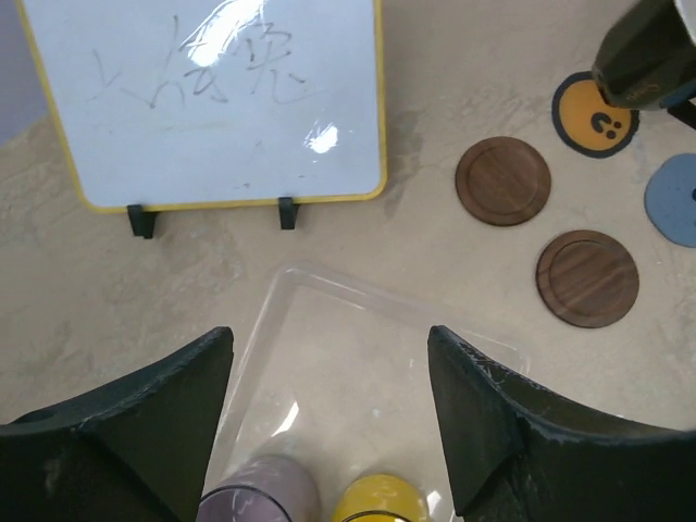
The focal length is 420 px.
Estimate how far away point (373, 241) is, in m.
0.411
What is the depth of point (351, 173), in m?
0.386
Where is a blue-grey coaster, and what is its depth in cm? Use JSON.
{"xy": [670, 193], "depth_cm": 39.2}
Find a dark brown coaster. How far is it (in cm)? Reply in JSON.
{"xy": [585, 269], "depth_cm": 38.3}
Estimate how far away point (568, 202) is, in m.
0.401
